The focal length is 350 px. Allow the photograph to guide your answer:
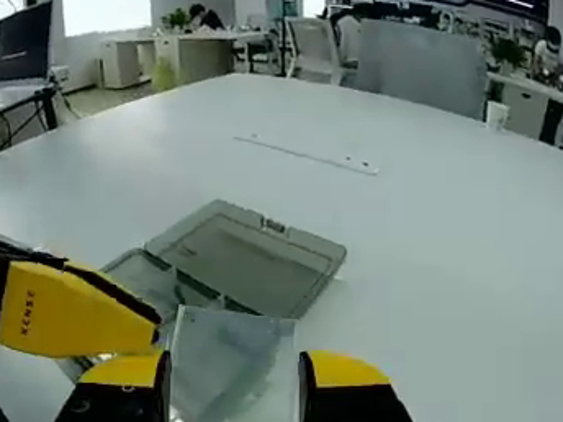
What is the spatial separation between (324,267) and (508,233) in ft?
1.054

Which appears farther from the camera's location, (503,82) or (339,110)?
(503,82)

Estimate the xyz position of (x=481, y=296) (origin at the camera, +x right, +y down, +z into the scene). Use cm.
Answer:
(22.5, 9.4, 32.9)

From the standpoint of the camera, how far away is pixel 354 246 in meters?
0.401

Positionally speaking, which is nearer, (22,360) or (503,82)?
(22,360)

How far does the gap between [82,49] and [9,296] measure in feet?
16.378

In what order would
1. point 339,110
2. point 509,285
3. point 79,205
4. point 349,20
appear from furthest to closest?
point 349,20 > point 339,110 > point 79,205 > point 509,285

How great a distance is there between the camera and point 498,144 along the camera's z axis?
76.6 cm

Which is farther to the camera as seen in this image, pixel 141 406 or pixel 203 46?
pixel 203 46

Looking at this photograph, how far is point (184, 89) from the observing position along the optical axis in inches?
41.64

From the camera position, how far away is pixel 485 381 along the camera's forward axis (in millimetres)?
239

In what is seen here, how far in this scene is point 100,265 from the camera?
13.45 inches

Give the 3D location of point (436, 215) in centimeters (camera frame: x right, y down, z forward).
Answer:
(22.5, 0.7, 46.5)

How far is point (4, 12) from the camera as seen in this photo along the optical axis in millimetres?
2409

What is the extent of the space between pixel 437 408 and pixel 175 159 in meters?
0.538

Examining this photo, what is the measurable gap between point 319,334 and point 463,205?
1.132 feet

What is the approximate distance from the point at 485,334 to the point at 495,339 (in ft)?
0.042

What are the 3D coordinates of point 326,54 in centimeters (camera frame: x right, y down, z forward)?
(34.4, -107.4, 222.4)

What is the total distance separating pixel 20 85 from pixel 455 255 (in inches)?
42.83

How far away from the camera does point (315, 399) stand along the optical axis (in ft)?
0.250

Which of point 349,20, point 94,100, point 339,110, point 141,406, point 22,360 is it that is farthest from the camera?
point 94,100

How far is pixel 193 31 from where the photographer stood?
3940mm

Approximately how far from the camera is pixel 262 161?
59.0 cm
